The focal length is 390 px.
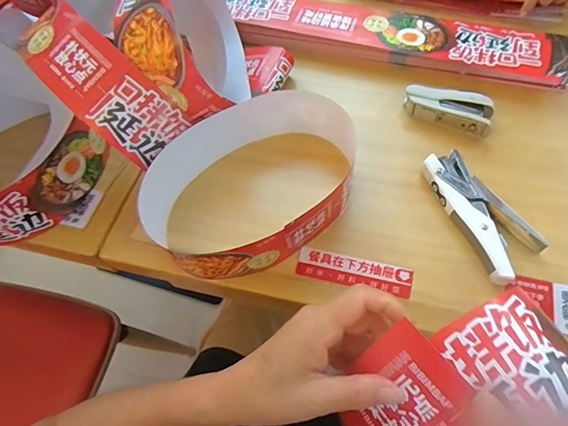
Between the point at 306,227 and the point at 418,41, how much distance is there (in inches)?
13.58

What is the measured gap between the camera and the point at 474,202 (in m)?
0.44

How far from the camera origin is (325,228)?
465mm

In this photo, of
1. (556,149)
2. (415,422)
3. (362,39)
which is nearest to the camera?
(415,422)

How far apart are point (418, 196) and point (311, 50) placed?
27.8 centimetres

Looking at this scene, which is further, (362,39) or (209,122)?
(362,39)

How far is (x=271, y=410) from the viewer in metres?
0.25

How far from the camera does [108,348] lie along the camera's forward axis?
759 mm

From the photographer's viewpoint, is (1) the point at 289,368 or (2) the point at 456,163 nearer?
(1) the point at 289,368

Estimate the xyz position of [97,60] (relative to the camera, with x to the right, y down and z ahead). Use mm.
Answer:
(-194, -160, 426)

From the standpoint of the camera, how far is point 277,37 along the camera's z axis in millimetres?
594

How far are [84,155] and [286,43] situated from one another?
0.32 metres

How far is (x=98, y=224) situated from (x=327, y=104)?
321 millimetres

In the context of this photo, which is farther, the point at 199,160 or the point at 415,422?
the point at 199,160

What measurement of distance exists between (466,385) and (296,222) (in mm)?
221

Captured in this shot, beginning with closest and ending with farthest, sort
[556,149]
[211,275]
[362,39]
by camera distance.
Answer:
[211,275] → [556,149] → [362,39]

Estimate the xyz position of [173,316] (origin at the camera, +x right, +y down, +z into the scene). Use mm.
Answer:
(-351, 332, 1284)

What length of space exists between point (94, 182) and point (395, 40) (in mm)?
462

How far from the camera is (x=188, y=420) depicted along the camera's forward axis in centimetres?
28.1

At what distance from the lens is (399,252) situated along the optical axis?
17.97 inches

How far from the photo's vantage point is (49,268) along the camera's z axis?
130.2cm

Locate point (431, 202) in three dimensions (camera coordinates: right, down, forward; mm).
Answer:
(182, -13, 467)

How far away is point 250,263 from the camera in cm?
42.4
